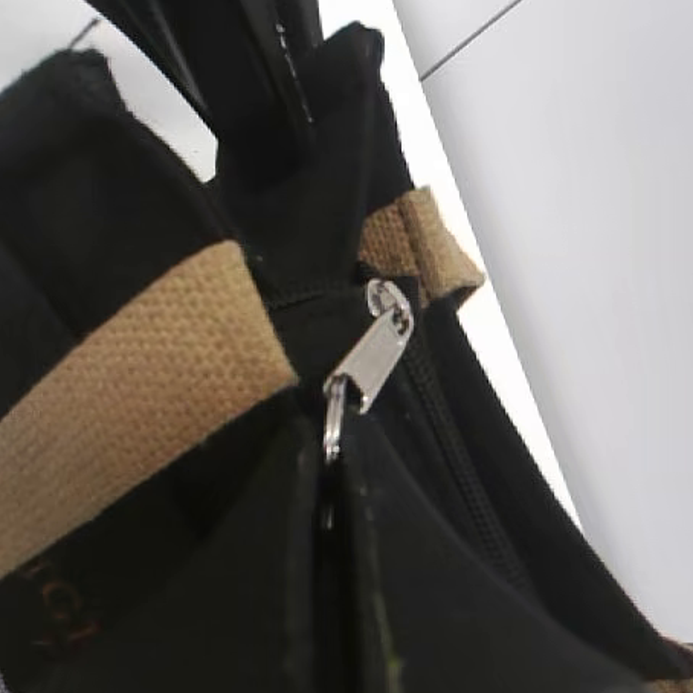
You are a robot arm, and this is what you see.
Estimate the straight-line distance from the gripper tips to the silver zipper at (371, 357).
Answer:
The fingertips are 2.2 centimeters from the silver zipper at (371, 357).
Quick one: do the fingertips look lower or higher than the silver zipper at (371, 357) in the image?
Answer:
The fingertips are lower in the image.
